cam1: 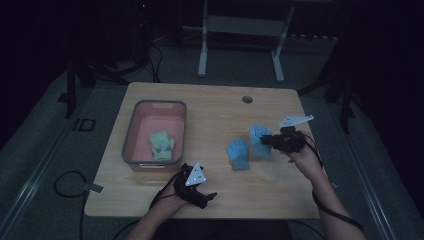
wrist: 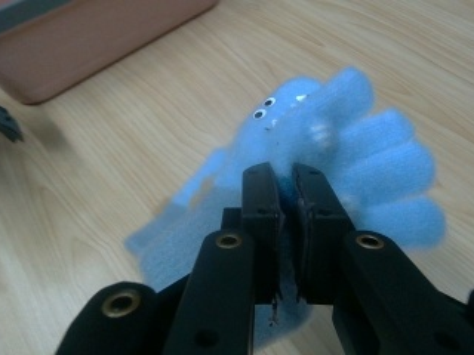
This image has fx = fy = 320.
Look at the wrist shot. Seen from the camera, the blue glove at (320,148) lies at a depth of 10.9 centimetres.
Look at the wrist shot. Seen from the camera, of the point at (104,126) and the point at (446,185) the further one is the point at (104,126).
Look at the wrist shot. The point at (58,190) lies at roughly 25.9 centimetres from the camera.
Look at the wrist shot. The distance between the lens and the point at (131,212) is 24.2 centimetres.
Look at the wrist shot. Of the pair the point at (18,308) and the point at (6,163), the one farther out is the point at (6,163).
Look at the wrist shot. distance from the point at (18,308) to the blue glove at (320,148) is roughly 22.2 centimetres
